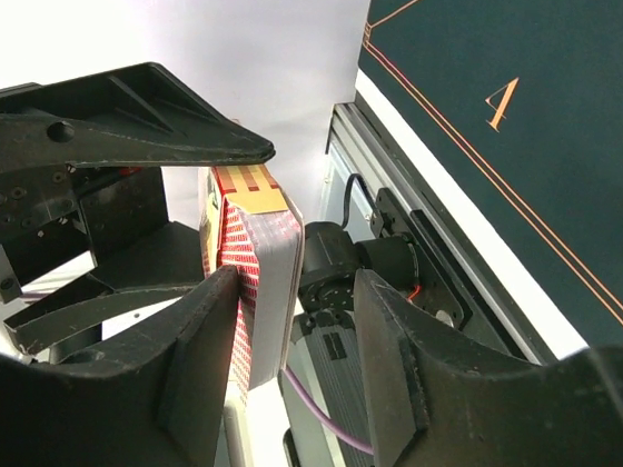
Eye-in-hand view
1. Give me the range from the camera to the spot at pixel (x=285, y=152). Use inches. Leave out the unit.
27.9
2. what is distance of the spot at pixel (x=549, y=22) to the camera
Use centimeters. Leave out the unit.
29.1
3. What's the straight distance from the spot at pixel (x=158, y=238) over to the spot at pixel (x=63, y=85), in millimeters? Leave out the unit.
91
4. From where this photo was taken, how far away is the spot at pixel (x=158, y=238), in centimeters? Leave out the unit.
23.9
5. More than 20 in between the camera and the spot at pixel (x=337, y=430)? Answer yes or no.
no
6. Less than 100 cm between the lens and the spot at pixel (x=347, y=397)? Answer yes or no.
yes
